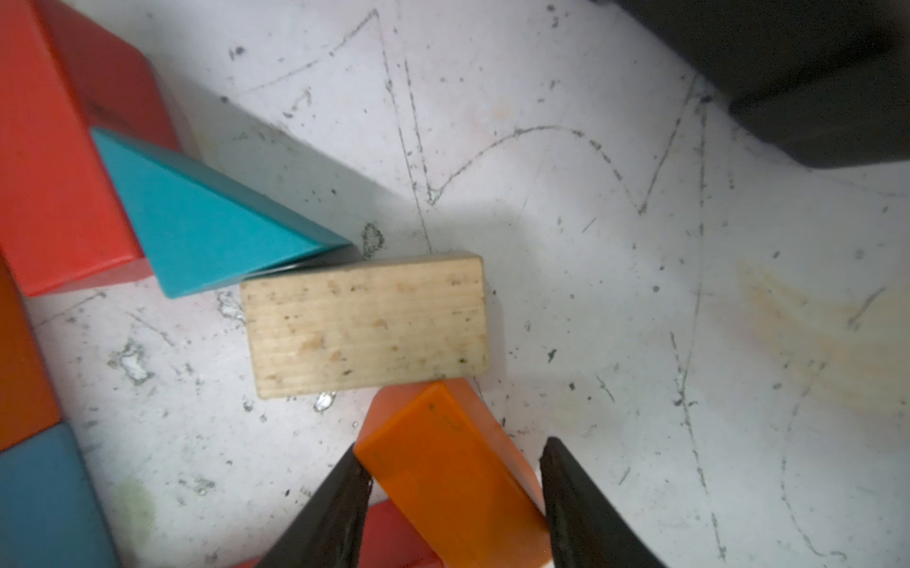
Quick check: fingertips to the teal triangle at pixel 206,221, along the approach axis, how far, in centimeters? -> 0.9
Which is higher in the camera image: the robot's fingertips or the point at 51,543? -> The robot's fingertips.
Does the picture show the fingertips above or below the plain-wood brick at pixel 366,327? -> Below.
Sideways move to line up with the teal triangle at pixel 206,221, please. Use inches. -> left by 2.3
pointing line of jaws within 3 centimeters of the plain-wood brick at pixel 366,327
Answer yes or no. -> No.
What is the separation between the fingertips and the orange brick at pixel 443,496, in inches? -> 0.4
